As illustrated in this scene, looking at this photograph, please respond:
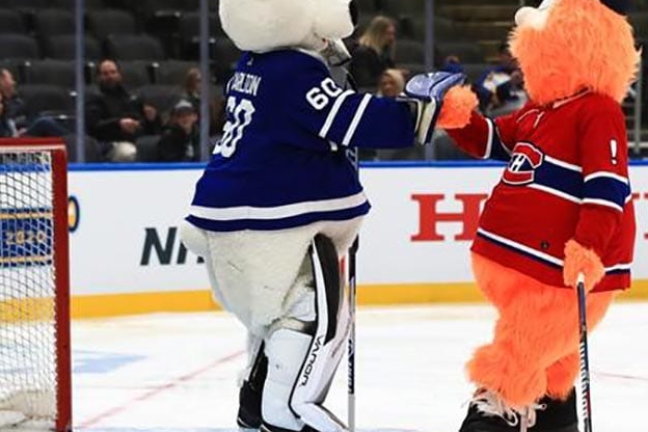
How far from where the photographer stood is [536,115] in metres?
9.29

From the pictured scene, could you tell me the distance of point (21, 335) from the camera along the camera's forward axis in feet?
35.6

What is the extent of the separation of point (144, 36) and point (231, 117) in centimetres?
1063

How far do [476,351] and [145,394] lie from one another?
2778mm

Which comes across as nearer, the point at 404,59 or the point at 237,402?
the point at 237,402

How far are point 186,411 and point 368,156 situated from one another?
7.42 meters

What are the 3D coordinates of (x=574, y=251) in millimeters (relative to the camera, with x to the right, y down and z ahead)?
(614, 88, 8533)

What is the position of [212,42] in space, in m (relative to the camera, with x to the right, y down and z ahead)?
(-0.61, -0.96, 19.16)

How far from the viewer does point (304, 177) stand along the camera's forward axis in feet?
30.1

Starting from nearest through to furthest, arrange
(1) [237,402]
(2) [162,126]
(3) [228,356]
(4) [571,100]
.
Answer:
(4) [571,100]
(1) [237,402]
(3) [228,356]
(2) [162,126]

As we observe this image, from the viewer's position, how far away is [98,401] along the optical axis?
11533mm

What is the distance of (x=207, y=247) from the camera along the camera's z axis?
9.38 metres

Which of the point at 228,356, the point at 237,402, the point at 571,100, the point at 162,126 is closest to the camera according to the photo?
the point at 571,100

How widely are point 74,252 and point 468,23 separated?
6.01 metres

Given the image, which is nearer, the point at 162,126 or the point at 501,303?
the point at 501,303

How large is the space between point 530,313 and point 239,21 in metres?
1.14

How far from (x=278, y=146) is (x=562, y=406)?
1.22 m

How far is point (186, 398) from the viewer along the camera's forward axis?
11702mm

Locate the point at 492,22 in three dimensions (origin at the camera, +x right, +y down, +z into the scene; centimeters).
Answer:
(108, -124, 2226)

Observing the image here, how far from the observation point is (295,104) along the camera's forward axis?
9.10m

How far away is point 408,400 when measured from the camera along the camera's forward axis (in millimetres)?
11588

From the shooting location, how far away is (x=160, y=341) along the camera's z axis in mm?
15075

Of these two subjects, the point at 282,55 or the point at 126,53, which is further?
the point at 126,53
